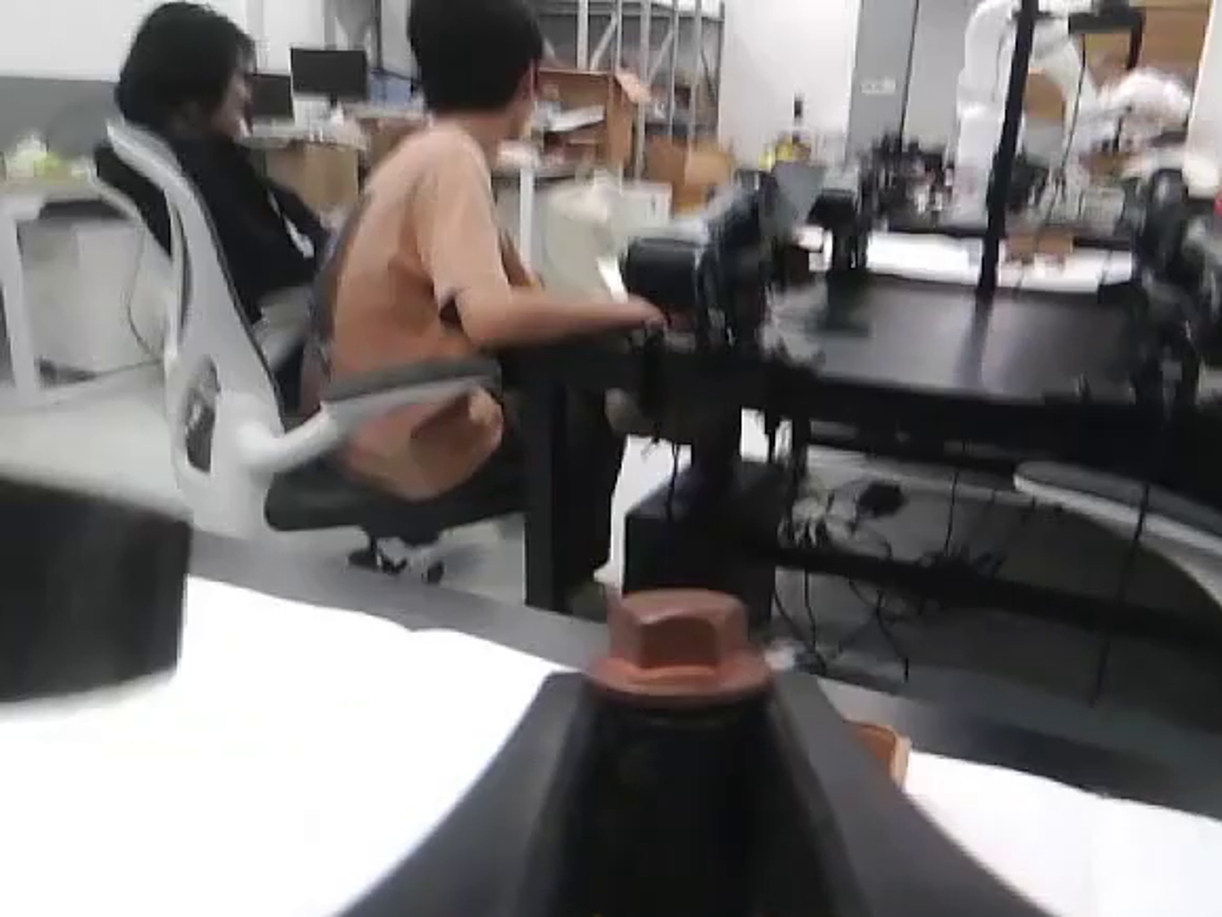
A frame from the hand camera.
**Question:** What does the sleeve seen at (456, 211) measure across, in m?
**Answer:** 0.12 metres

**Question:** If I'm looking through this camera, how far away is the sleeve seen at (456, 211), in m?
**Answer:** 1.48 metres

